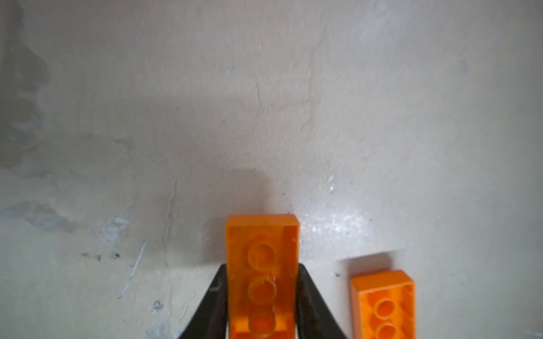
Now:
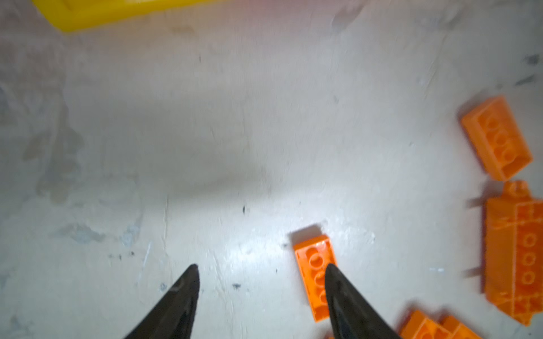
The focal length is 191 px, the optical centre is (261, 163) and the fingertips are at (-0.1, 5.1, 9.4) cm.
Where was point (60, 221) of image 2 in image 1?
[11, 195]
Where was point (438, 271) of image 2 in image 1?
out of view
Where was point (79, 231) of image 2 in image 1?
[39, 213]
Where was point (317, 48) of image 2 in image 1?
out of view
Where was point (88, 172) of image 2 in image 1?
[54, 126]
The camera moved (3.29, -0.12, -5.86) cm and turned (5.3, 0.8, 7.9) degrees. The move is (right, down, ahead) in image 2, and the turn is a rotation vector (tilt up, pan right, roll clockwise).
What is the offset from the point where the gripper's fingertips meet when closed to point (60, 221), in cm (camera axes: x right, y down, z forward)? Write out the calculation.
In image 1: (11, 195)
Lens distortion: small
With the camera's turn undone = (11, 195) rotated by (-5.3, -0.8, -7.9) degrees = (5, 251)
Shift in x = 5 - 60 = -55 px
Pixels from centre = 5 - 261 = -256 px
Depth = (focal length * move right - pixels from centre * move ahead) / shift = (191 * 3.29 - (-256) * (-5.86)) / (-55) = (628.39 - 1500.16) / (-55) = -871.77 / (-55) = 15.9 cm
Right of the camera ~ -16.7 cm
Down from the camera ~ 4.6 cm
Offset = (right, down, depth) - fingertips = (-16.7, 4.6, 15.9) - (-0.1, 5.1, 9.4) = (-16.6, -0.5, 6.5) cm
Between the fingers? no
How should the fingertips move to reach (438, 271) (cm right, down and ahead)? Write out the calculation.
In image 1: out of view, so can't triangulate
Depth ~ 18.3 cm
Right of the camera ~ 17.1 cm
Down from the camera ~ 9.8 cm
Offset = (right, down, depth) - fingertips = (17.1, 9.8, 18.3) - (-0.1, 5.1, 9.4) = (17.2, 4.7, 8.9) cm
Between the fingers? no
